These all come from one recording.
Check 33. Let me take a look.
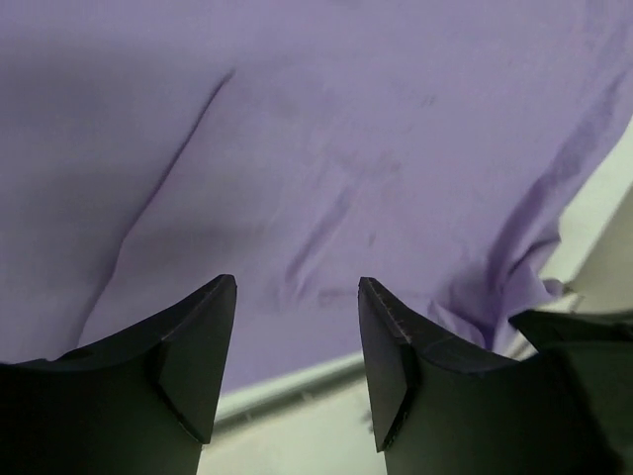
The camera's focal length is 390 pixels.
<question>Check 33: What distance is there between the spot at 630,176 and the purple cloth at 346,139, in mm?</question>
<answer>around 475 mm</answer>
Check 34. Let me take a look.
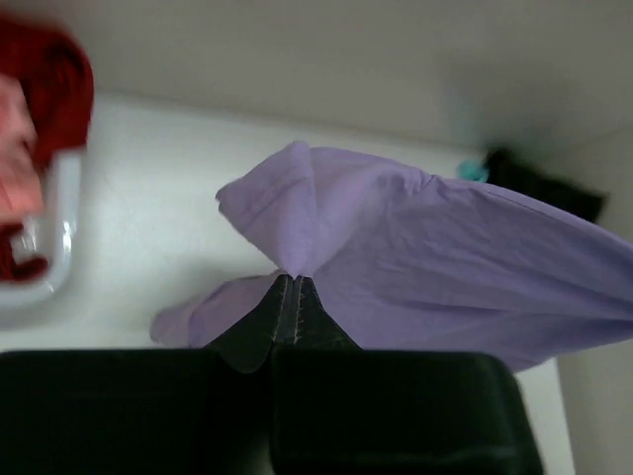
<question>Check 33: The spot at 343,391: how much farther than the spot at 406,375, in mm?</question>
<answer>around 316 mm</answer>
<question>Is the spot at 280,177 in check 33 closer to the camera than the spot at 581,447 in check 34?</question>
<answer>yes</answer>
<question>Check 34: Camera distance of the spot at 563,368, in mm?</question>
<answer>around 738 mm</answer>
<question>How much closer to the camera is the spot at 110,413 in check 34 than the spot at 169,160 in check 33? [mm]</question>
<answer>150 mm</answer>
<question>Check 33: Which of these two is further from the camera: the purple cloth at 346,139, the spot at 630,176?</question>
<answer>the spot at 630,176</answer>
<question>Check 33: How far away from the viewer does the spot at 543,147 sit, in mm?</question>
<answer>around 348 mm</answer>
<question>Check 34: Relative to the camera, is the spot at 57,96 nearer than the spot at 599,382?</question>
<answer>yes</answer>
